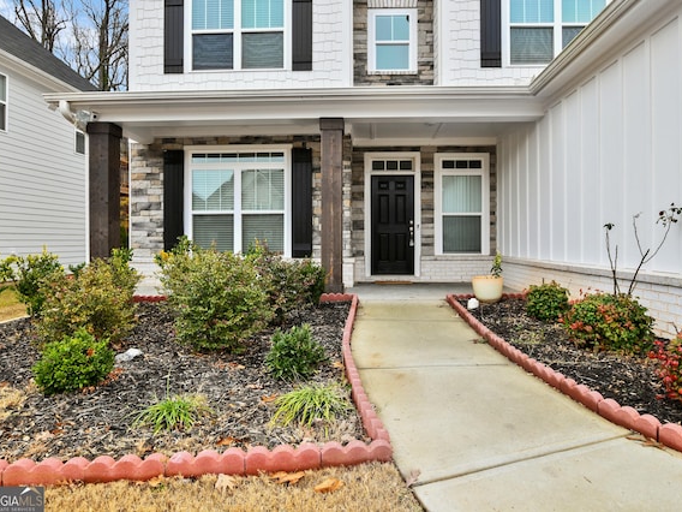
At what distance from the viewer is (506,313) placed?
511cm

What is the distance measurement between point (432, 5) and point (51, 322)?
8113mm

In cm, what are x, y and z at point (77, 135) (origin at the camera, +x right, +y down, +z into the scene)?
(-713, -327, 1134)

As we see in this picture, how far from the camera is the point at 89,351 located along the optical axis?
2.95 m

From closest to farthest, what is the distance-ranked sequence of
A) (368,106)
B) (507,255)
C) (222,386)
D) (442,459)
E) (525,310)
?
(442,459) < (222,386) < (525,310) < (368,106) < (507,255)

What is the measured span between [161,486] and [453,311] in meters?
4.30

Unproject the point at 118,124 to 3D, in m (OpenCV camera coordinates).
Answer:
(-3.52, -2.08, 6.60)

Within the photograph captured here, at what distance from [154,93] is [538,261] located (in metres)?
6.27

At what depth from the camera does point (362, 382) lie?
3.12 meters

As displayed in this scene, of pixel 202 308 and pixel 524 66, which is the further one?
pixel 524 66

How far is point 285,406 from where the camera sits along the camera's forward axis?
254 cm

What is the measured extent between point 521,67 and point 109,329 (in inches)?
288

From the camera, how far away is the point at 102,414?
8.45ft

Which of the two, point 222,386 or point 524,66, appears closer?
point 222,386

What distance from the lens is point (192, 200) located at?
25.1ft

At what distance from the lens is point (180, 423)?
2.41 metres

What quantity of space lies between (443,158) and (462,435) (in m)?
6.52

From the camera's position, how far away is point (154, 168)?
772cm

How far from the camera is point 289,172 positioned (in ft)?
24.8

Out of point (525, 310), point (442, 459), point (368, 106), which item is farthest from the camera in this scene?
point (368, 106)

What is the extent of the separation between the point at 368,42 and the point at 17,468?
815cm

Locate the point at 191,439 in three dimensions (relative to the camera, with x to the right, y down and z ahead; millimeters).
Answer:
(-811, 997, 2259)

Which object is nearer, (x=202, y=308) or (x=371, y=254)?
(x=202, y=308)
